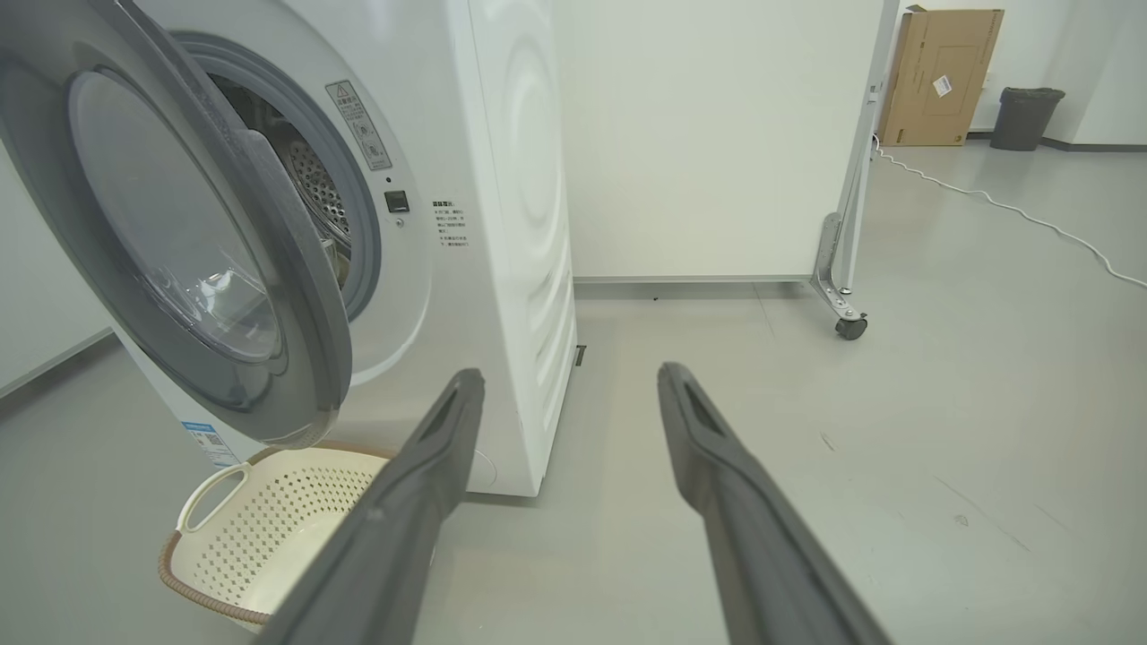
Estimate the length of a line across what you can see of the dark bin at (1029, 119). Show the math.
Physical size ≈ 26.2 cm
Edge pixels: (998, 112), (1048, 124)
Size in the image = √((1048 - 998)² + (124 - 112)²) = 51 px
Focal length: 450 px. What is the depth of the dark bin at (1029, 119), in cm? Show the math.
Depth = focal length · physical size / size in the image = 450 · 26.2 / 51 = 231.2 cm
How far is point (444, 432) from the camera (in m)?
0.092
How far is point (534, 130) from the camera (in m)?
0.581
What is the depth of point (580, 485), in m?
0.696
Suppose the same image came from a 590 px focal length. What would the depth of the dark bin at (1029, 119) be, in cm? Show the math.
Depth = focal length · physical size / size in the image = 590 · 26.2 / 51 = 303.1 cm
